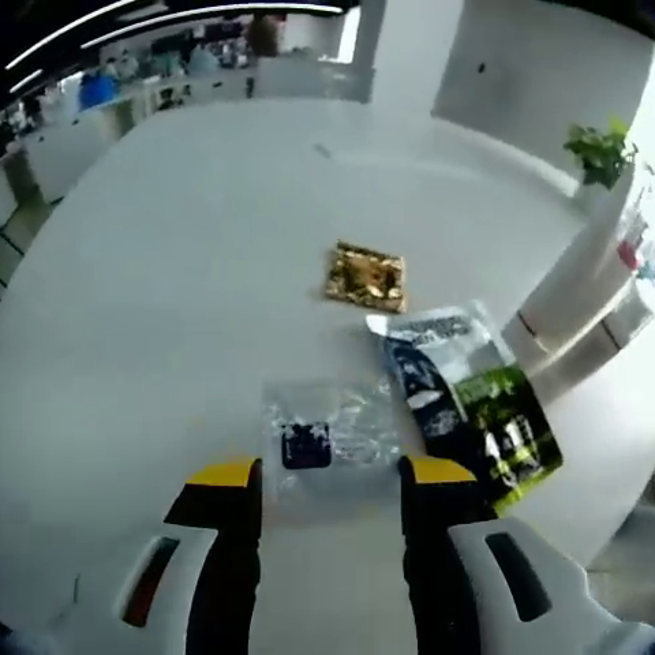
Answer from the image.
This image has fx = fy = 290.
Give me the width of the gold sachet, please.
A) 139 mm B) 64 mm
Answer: B)
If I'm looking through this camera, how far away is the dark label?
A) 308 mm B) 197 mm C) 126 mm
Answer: C)
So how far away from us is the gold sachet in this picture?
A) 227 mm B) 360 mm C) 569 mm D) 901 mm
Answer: A)
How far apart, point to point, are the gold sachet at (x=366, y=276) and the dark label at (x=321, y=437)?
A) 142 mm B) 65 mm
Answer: A)
